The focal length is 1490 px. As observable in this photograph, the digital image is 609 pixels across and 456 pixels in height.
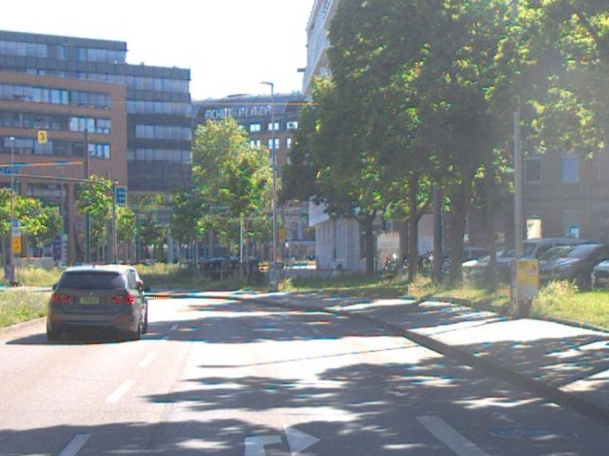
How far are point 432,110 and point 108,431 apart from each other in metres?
29.4

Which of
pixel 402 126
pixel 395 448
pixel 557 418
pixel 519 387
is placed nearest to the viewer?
pixel 395 448

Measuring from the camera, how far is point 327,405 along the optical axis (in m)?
16.5

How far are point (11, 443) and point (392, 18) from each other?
108 ft

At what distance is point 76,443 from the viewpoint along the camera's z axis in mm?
12970

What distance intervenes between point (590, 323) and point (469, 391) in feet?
33.9

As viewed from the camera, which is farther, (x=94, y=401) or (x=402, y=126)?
(x=402, y=126)

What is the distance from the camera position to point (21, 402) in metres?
16.6

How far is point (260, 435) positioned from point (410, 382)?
638 centimetres

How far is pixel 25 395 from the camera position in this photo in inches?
688

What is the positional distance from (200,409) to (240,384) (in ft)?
11.8

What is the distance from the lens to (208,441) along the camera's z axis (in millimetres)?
13075

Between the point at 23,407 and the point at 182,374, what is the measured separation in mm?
5219

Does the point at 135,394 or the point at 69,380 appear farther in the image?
the point at 69,380

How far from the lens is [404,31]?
140ft

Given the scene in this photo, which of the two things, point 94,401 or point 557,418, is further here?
point 94,401

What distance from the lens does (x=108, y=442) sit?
1303 centimetres

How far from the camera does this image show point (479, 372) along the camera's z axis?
2177 cm

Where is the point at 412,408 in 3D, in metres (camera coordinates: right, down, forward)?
(1.17, 1.86, 16.16)

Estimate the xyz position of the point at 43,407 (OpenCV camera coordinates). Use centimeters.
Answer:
(-279, 184, 1606)

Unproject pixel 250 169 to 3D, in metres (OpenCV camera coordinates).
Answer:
(-2.58, -2.71, 72.66)

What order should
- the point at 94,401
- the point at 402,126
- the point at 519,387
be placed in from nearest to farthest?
1. the point at 94,401
2. the point at 519,387
3. the point at 402,126

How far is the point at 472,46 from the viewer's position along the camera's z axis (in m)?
41.4
